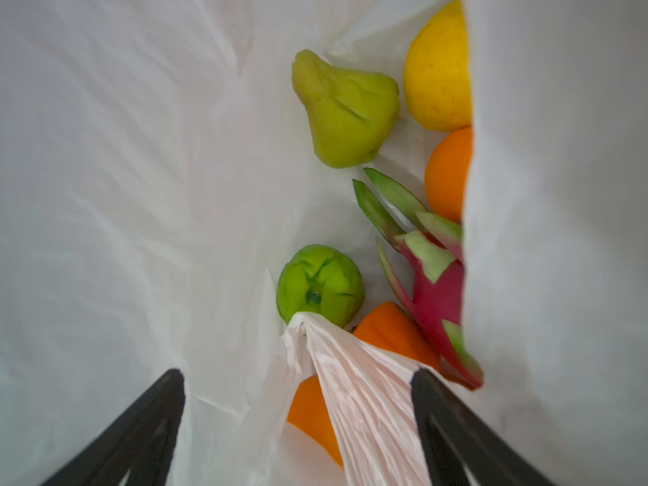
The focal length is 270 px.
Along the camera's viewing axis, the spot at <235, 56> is 11.2 in out.
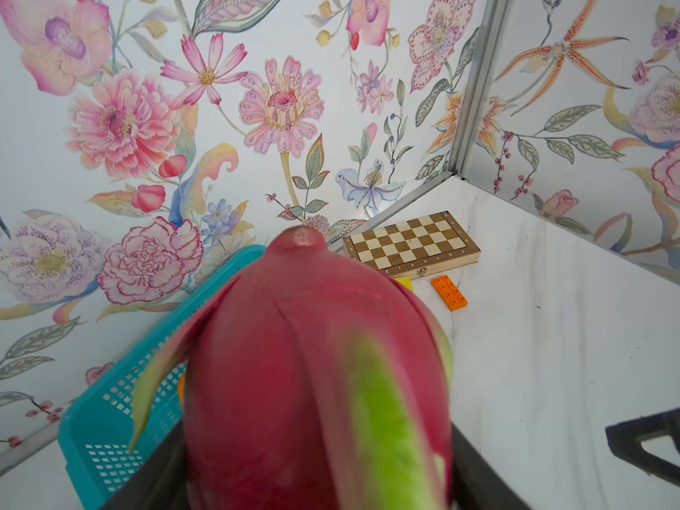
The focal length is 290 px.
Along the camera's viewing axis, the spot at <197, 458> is 2.6 in out.
